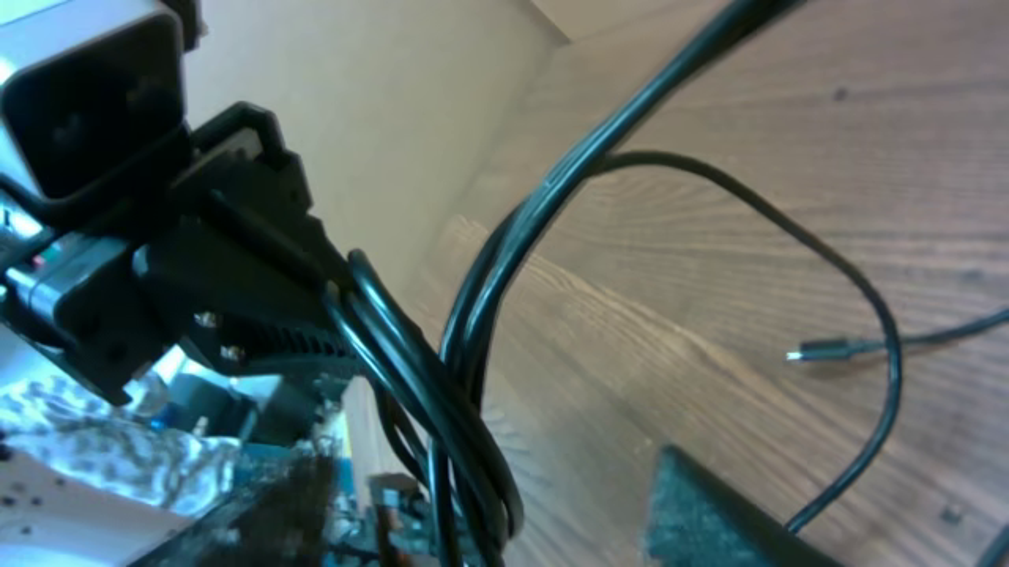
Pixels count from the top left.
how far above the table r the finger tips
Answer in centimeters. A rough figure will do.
23 cm

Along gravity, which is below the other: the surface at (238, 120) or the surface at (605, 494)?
The surface at (605, 494)

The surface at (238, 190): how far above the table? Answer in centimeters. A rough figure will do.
30 cm

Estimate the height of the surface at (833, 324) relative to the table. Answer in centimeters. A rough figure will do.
0 cm

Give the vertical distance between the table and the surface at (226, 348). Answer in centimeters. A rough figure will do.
28 cm

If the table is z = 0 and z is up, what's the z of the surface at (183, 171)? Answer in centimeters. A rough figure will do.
32 cm

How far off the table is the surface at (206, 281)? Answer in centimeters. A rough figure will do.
29 cm

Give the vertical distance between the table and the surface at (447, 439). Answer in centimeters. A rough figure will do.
24 cm

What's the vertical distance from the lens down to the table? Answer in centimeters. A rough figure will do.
29 cm

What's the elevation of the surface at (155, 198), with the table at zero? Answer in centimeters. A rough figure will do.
32 cm

